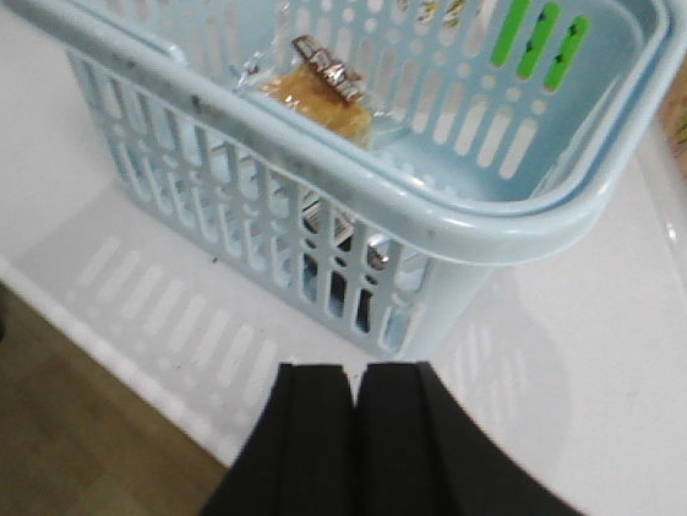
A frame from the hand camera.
Report the depth value at the point at <255, 191>. Round it. 32 cm
Tell me the distance from the viewpoint to the point at <677, 424>. Round it. 38 cm
What depth does the camera see the point at <213, 360> at? Round it. 37 cm
depth check: the point at <497, 88> vs the point at <516, 511>, which is farther the point at <497, 88>
Straight-line distance, the point at <664, 467> to the point at <516, 511>? Round it. 35 cm
Give me the depth of the point at <593, 341>. Round it. 41 cm
How far does the camera sit from the point at <664, 467>? Round it. 36 cm
Not the pixel distance, the real one: how far is the point at <497, 88> from the point at <593, 341>? Round it. 18 cm
